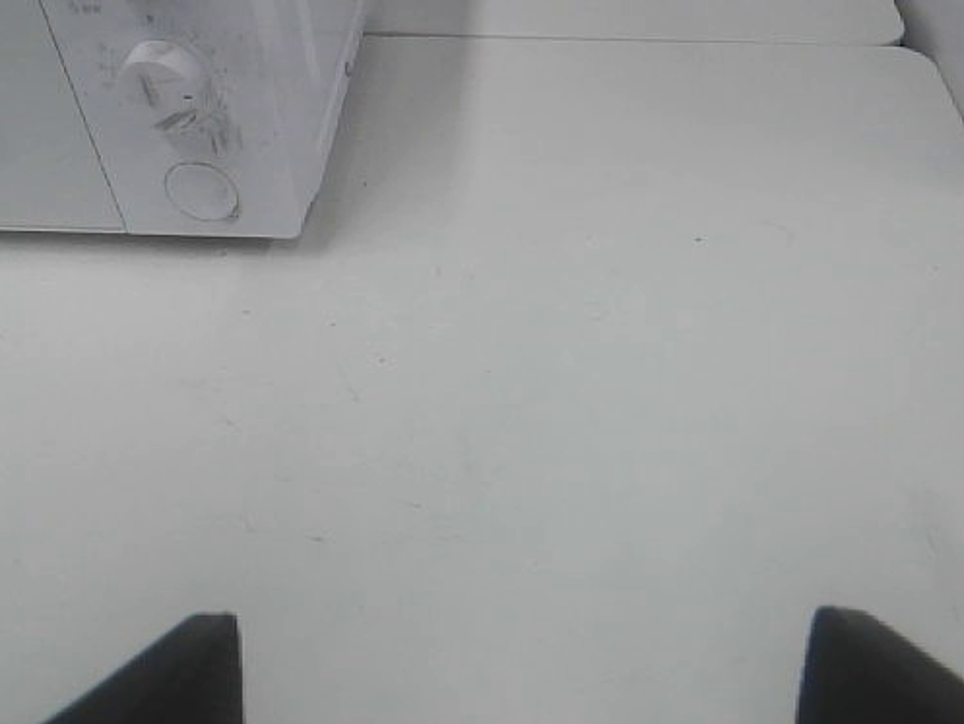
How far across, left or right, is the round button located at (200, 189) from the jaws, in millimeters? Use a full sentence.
Taken left-right from the claw, the round button located at (200, 189) is located 155 millimeters to the left.
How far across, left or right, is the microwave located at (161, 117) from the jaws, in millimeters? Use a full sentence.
Taken left-right from the claw, the microwave located at (161, 117) is located 157 millimeters to the left.
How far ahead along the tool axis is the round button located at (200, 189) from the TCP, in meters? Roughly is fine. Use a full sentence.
In the gripper's forward direction, the gap from the tips to the round button located at (200, 189) measures 0.41 meters.
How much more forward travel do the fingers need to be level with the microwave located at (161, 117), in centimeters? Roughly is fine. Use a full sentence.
The forward distance from the fingertips along the gripper's pointing direction to the microwave located at (161, 117) is 37 centimeters.
